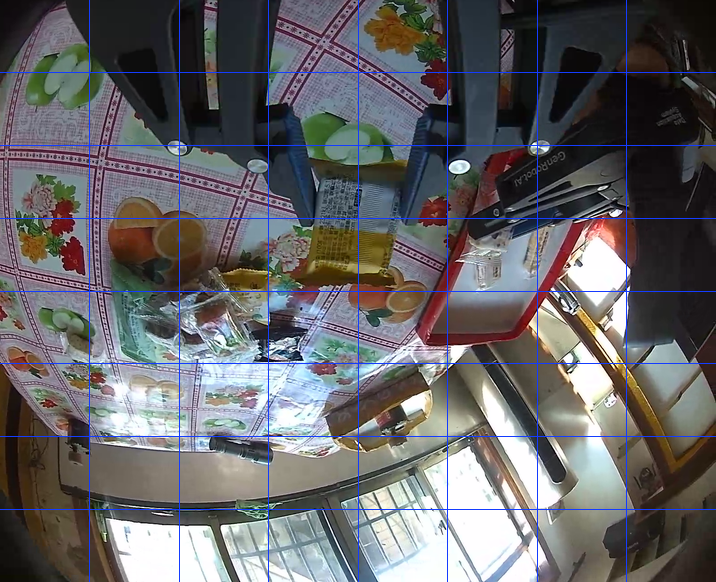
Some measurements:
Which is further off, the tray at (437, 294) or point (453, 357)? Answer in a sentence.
That's point (453, 357).
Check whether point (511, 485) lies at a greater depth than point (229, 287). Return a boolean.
true
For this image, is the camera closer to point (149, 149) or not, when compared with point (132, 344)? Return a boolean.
true
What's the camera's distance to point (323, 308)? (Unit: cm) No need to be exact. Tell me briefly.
Estimated at 30 cm.
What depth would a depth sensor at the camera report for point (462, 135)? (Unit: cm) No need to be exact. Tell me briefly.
Estimated at 6 cm.
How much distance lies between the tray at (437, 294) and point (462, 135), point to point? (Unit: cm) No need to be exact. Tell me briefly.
Estimated: 24 cm.
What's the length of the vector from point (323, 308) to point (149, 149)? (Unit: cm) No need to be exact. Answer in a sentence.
It's about 23 cm.
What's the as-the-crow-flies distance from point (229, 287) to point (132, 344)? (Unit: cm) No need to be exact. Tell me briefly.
Around 14 cm.
